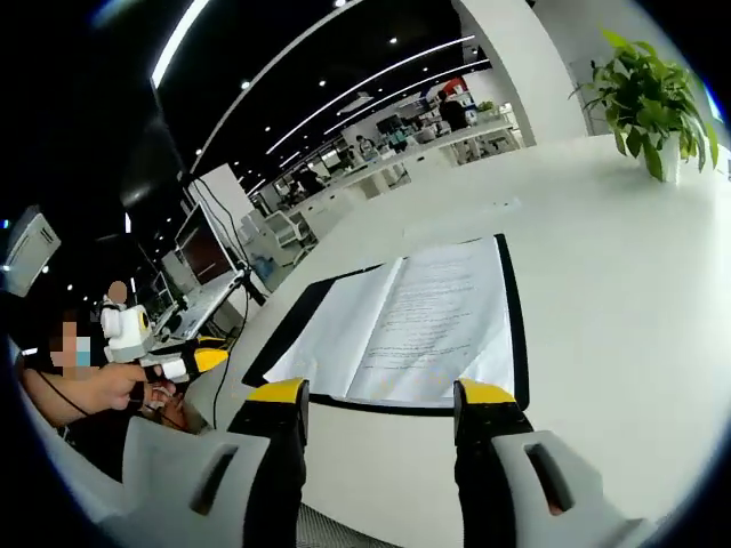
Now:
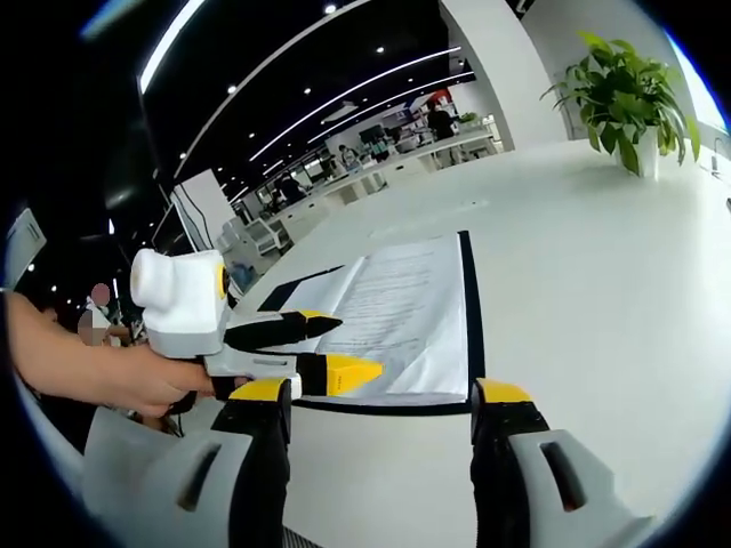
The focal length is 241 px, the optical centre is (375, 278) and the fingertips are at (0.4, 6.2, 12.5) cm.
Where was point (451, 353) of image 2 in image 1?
[501, 359]
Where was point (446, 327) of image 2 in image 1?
[493, 333]
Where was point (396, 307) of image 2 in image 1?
[443, 313]
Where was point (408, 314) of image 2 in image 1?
[456, 320]
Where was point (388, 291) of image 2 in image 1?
[433, 296]
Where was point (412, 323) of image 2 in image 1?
[461, 329]
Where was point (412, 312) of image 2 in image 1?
[460, 318]
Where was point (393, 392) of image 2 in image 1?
[449, 396]
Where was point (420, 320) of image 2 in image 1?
[469, 326]
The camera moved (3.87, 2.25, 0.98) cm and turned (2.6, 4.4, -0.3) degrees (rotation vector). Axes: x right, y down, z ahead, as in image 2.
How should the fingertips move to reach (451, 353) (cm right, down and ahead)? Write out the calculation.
Match in image 1: (501, 359)
Lens distortion: too large to triangulate
Estimated depth ≈ 19.7 cm
Right of the camera ≈ 6.7 cm
Down from the camera ≈ 6.5 cm
From the fingertips = (right, down, depth) - fingertips = (6.7, 6.5, 19.7) - (0.4, 6.2, 12.5) = (6.3, 0.3, 7.2) cm
Would closing now pinch that exact spot? no
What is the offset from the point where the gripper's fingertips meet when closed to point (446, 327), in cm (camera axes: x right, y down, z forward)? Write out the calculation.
Match in image 1: (493, 333)
Lens distortion: too large to triangulate
Estimated depth ≈ 22.4 cm
Right of the camera ≈ 6.8 cm
Down from the camera ≈ 4.7 cm
From the fingertips = (right, down, depth) - fingertips = (6.8, 4.7, 22.4) - (0.4, 6.2, 12.5) = (6.4, -1.5, 9.9) cm
Would closing now pinch that exact spot? no
